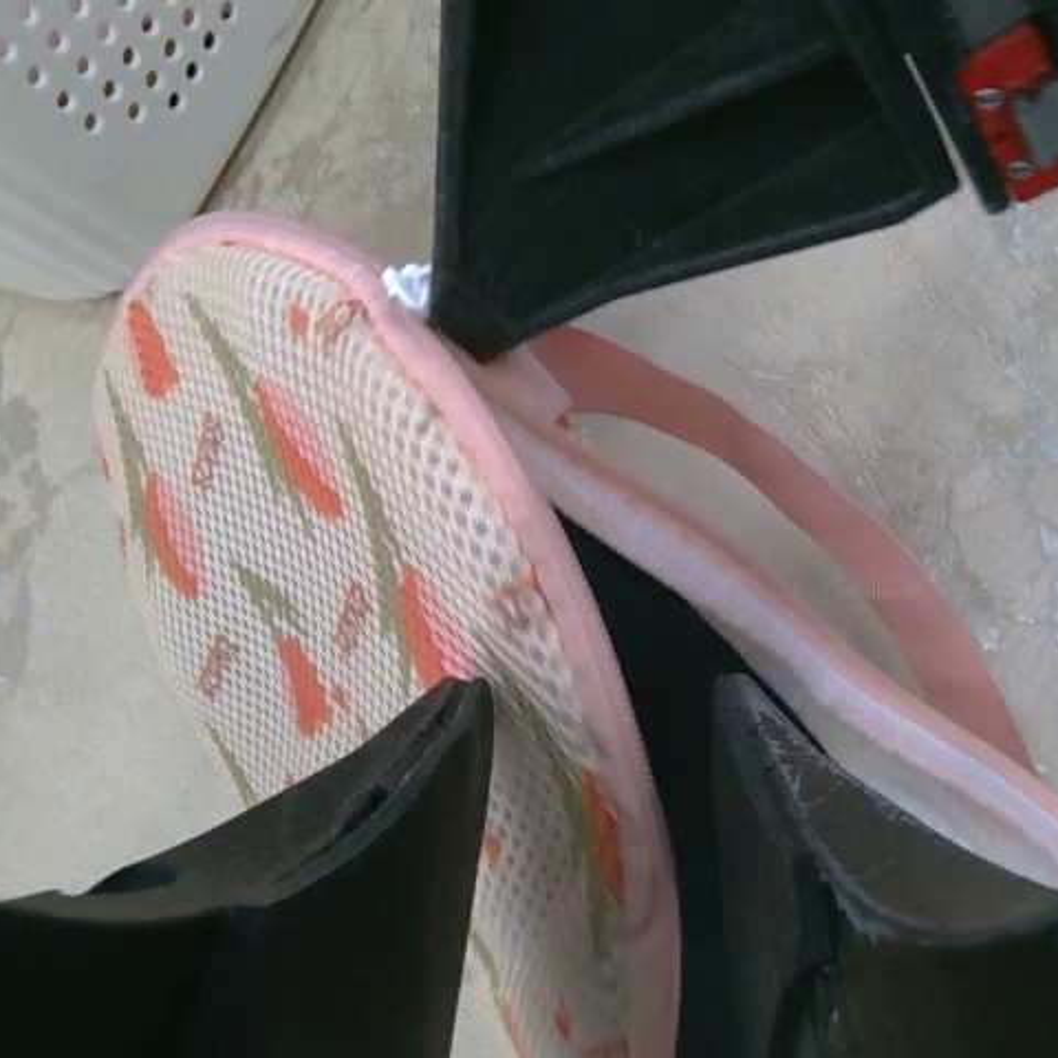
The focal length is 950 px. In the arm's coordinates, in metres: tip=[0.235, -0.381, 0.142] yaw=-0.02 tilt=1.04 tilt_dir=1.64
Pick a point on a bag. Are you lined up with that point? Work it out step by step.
Bag: at (371, 494)
Spot straight below the gripper: (601, 692)
Error right in the picture ≈ -0.039 m
Error up in the picture ≈ 0.032 m
Picture right, in the arm's axes = (cos(yaw), sin(yaw)) = (cos(-0.02), sin(-0.02)) = (1.000, -0.020)
Picture up, in the arm's axes = (-sin(yaw), cos(yaw)) = (0.020, 1.000)
Move = error right × picture right + error up × picture up = -0.039 × (1.000, -0.020) + 0.032 × (0.020, 1.000) = (-0.038, 0.033) m
New position = tip + move = (0.235, -0.381) + (-0.038, 0.033) = (0.197, -0.348) m
Length of the move = √((-0.038)² + 0.033²) = 0.050 m
Lined up (within 0.02 m)? 0.050 ≥ 0.02, so no
